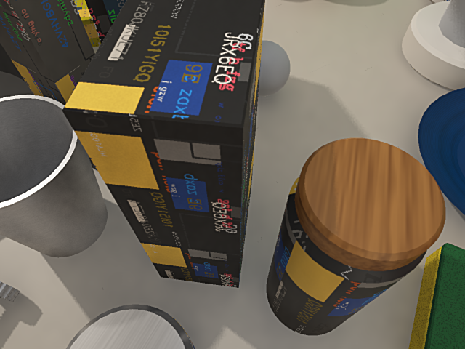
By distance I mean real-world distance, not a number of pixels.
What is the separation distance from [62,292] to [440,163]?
1.107ft

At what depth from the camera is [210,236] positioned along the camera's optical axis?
183 millimetres

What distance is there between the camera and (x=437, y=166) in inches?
11.83

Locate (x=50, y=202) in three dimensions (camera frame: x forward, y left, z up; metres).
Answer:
(0.202, 0.109, -0.017)

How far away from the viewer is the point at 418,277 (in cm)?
26.0

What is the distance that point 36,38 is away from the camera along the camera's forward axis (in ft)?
0.648

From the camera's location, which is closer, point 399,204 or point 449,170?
point 399,204

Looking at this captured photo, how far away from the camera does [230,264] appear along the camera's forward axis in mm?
215

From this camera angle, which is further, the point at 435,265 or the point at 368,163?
the point at 435,265

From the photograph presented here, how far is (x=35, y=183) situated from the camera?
0.916 ft

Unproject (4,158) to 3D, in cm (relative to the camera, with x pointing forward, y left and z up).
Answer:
(25.0, 17.0, 1.2)

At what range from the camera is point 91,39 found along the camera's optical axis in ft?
1.377

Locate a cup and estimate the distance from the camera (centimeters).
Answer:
[61, 198], 20.8 centimeters

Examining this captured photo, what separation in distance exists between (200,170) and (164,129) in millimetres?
25

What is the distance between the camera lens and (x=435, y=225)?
12.3 centimetres

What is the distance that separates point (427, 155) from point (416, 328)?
152mm

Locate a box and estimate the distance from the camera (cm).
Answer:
(177, 129), 11.2 cm

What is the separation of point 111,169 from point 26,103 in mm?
138

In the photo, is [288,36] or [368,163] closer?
[368,163]
